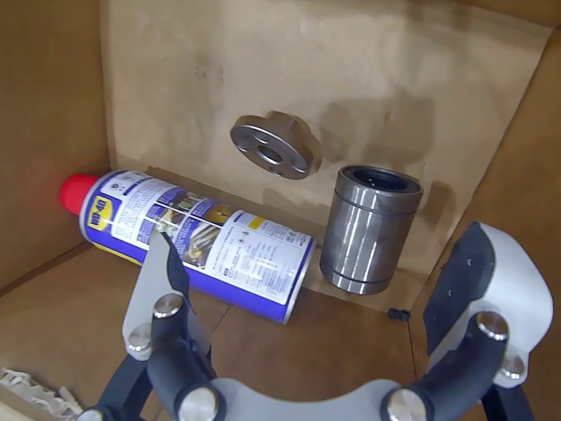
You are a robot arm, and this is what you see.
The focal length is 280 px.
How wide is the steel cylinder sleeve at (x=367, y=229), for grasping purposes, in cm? Looks like 4.9 cm.
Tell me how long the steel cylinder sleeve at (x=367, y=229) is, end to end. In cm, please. 8.2 cm, roughly.
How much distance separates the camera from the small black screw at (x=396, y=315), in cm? It's roughly 23.5 cm from the lens.
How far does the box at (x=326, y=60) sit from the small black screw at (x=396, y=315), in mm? Approximately 204 mm.
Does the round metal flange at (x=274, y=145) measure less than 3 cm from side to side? Nope.
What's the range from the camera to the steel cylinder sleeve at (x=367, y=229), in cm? It's roughly 15.7 cm from the lens.
